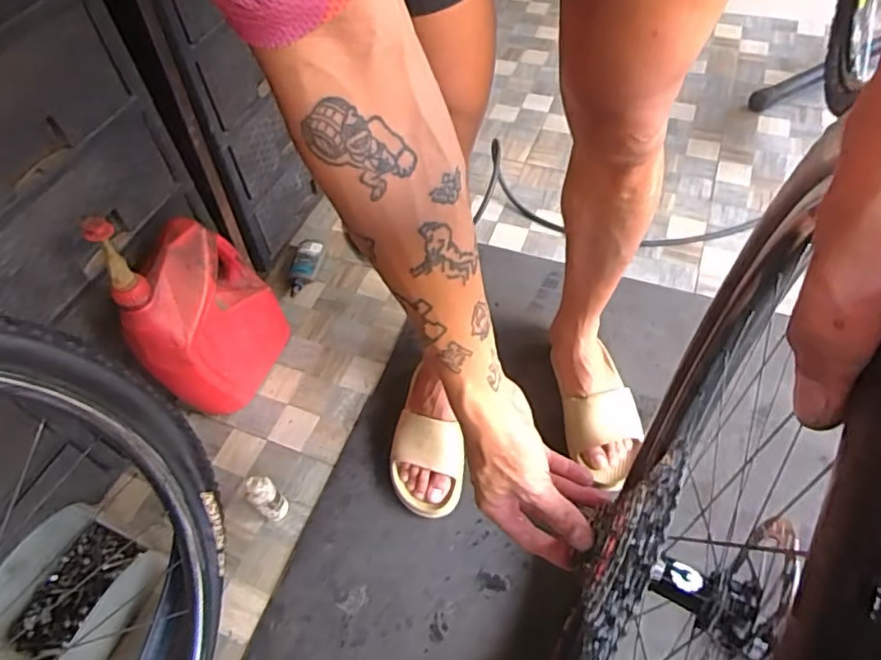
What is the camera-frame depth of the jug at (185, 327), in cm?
89.7
